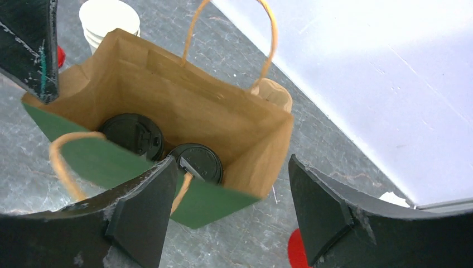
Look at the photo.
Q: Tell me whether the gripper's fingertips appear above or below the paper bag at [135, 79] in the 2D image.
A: The gripper's fingertips appear below the paper bag at [135, 79] in the 2D image.
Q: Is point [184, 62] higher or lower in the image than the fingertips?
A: Point [184, 62] is higher in the image.
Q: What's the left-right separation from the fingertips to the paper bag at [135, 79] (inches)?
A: For the fingers to line up with the paper bag at [135, 79], the hand should shift 5.1 in to the left.
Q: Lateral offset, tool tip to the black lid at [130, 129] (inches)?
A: For the fingers to line up with the black lid at [130, 129], the hand should shift 5.7 in to the left.
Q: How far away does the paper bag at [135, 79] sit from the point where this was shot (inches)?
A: The paper bag at [135, 79] is at a depth of 12.4 in.
